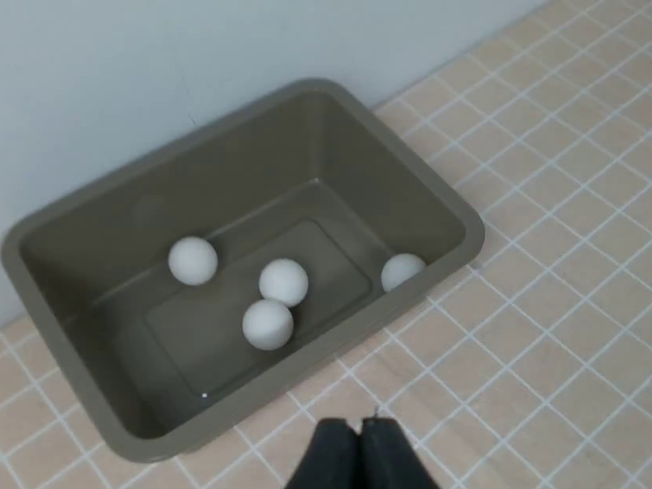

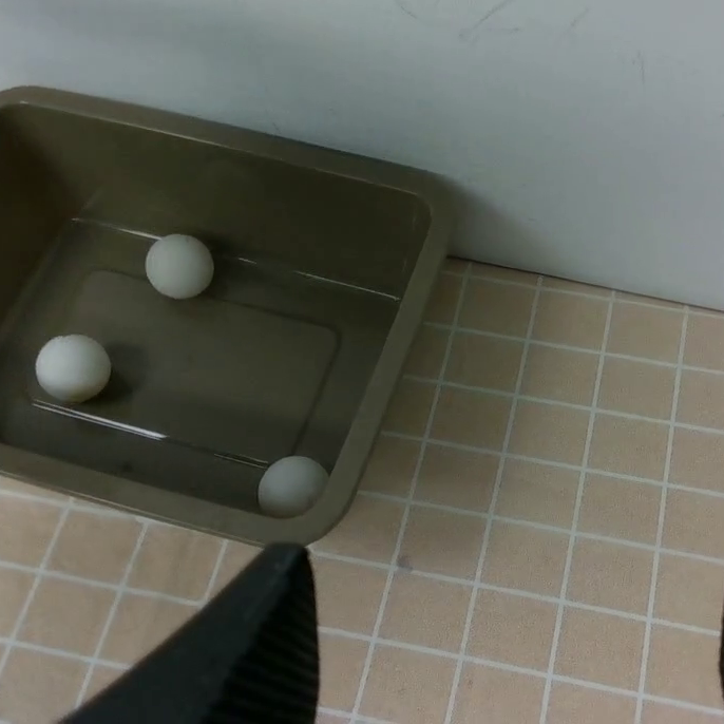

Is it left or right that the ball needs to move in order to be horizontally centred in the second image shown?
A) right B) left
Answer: A
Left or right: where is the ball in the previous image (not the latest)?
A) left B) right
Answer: A
